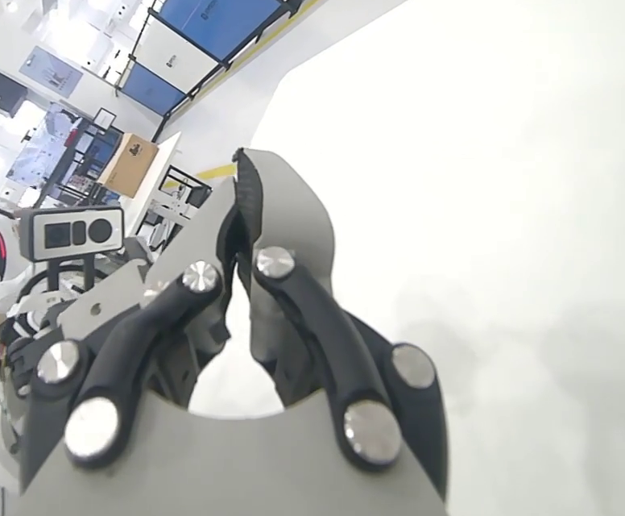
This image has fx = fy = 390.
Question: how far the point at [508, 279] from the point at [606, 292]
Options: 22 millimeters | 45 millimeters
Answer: 45 millimeters

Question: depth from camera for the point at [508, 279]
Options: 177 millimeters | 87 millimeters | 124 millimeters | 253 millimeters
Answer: 253 millimeters

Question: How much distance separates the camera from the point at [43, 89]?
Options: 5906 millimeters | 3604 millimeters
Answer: 3604 millimeters

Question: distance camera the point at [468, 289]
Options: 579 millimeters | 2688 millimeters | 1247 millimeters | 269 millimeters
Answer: 269 millimeters

